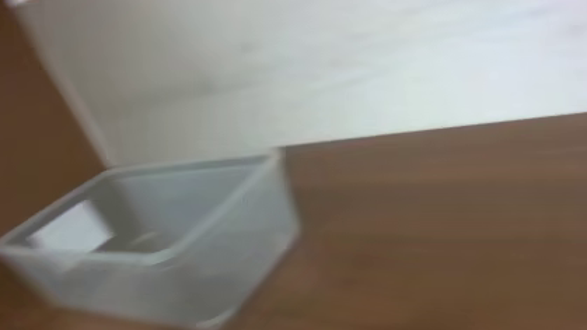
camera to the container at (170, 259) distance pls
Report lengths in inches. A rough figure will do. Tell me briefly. The depth of the container at (170, 259) is 14 inches.
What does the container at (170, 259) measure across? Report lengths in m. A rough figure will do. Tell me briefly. The estimated width of the container at (170, 259) is 0.33 metres.
